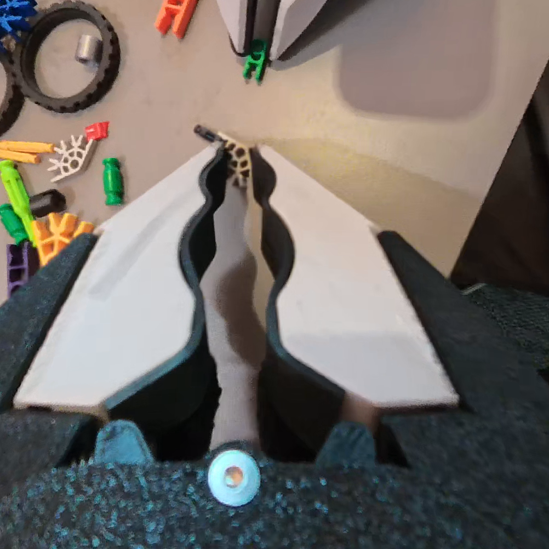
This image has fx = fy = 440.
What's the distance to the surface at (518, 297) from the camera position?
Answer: 82 cm
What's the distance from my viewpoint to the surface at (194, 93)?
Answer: 15 cm
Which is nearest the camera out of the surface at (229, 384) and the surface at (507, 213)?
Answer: the surface at (229, 384)
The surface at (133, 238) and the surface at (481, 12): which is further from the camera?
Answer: the surface at (481, 12)
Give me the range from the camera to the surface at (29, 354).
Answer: 7 cm
